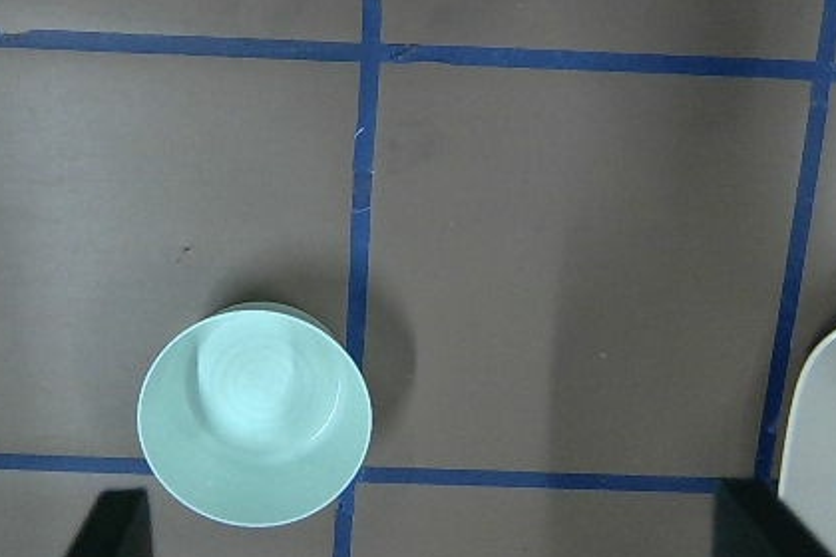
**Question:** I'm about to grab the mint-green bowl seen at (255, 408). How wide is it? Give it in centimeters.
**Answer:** 11.7 centimeters

